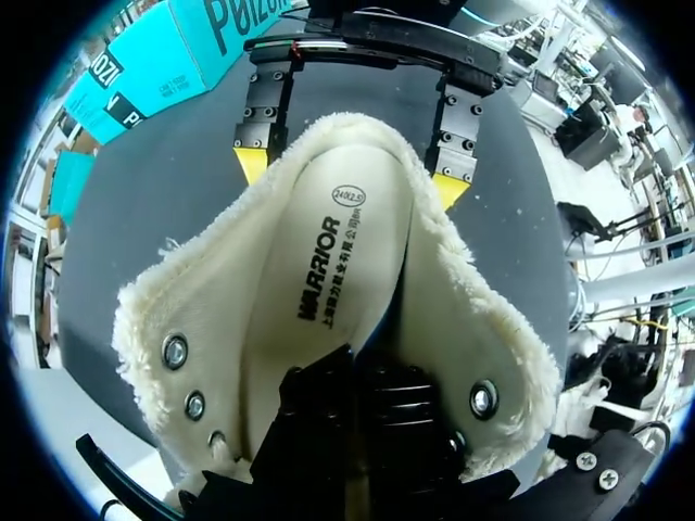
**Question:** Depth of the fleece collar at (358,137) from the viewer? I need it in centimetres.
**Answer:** Roughly 10.8 centimetres.

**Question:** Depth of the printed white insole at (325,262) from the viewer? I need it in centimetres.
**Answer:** Roughly 10.5 centimetres.

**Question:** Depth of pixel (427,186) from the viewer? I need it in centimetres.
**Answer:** Roughly 9.5 centimetres.

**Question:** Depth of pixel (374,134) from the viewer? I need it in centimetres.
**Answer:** Roughly 10.8 centimetres.

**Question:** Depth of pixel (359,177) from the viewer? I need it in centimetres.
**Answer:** Roughly 10.7 centimetres.

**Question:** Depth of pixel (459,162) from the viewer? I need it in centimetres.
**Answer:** Roughly 9.5 centimetres.

